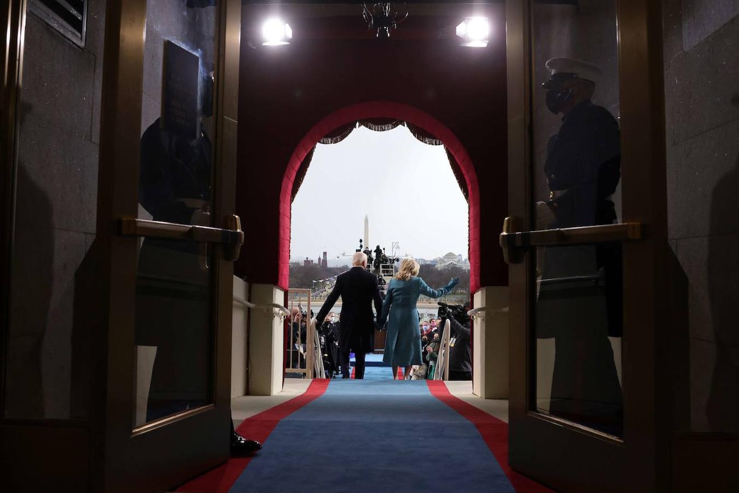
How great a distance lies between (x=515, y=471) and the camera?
200 cm

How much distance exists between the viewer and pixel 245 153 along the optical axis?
510 cm

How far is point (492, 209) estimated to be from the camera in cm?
510

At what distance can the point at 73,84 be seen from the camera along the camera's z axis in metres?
2.08

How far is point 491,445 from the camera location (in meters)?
2.41

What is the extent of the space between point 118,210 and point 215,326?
1.89 ft

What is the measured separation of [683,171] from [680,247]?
0.83 feet

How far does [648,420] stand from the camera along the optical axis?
58.0 inches

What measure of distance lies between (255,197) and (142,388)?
3.41 meters

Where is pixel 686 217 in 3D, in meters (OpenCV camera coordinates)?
(1.04, -0.10, 2.07)

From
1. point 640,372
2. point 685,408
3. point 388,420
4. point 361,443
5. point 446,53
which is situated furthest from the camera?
point 446,53

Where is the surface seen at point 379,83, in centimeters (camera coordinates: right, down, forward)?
(8, -136, 529)

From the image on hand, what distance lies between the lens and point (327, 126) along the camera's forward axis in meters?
5.38

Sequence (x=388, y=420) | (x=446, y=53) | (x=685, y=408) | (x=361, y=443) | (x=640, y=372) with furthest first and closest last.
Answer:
(x=446, y=53) → (x=388, y=420) → (x=361, y=443) → (x=685, y=408) → (x=640, y=372)

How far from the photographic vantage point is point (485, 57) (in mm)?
5281

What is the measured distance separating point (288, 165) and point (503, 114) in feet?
5.94

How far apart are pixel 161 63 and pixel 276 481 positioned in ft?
4.15

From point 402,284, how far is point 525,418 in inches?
165

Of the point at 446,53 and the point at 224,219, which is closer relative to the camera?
the point at 224,219

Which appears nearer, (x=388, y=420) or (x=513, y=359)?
(x=513, y=359)

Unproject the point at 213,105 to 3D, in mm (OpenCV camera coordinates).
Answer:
(-513, -463, 2076)

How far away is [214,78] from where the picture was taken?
208 centimetres

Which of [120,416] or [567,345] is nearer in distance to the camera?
[120,416]
